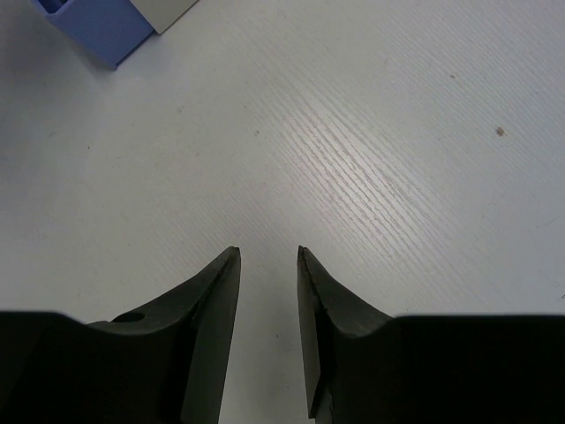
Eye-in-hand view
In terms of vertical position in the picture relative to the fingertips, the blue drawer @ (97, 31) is further up.
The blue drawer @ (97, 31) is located 24 centimeters from the end effector's fingertips.
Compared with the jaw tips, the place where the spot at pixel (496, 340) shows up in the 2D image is lower.
